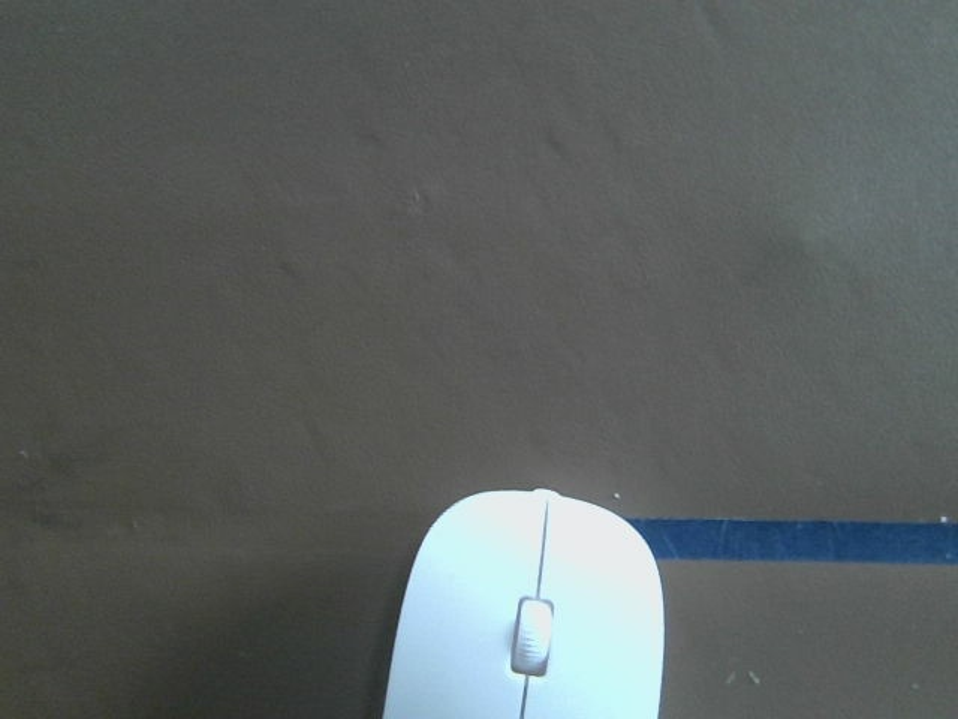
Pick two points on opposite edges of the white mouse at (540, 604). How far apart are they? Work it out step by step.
Actual size ≈ 5.3 cm
Edge pixels: (403, 604), (662, 604)
Size in pixels = 662 - 403 = 259 px
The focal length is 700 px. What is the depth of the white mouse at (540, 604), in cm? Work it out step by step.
Depth = focal length * actual size / size in pixels = 700 * 5.3 / 259 = 14.3 cm
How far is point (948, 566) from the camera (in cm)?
16.1
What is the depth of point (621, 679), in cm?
13.8
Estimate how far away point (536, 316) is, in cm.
16.0
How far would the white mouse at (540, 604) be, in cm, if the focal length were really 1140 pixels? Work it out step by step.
Depth = focal length * actual size / size in pixels = 1140 * 5.3 / 259 = 23.3 cm
